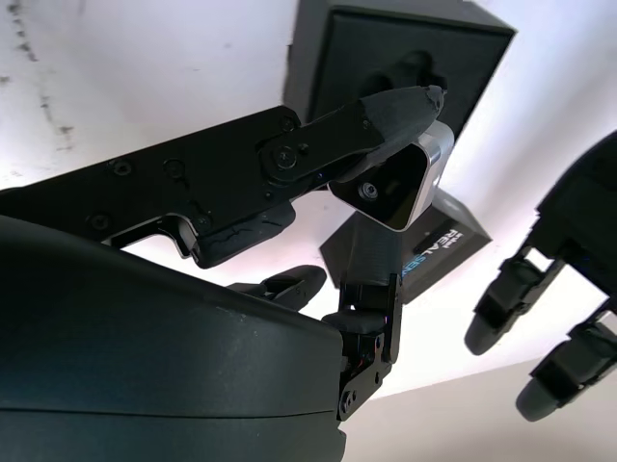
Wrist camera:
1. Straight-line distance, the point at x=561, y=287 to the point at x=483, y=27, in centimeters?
approximately 46.8 centimeters
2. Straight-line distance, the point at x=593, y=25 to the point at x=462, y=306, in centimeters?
approximately 32.7 centimeters
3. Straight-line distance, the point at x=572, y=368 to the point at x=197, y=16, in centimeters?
approximately 25.6 centimeters
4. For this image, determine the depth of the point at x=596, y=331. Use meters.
approximately 0.199 meters
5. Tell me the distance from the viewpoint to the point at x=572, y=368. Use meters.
approximately 0.207 meters
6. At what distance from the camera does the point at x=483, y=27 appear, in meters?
approximately 0.149 meters
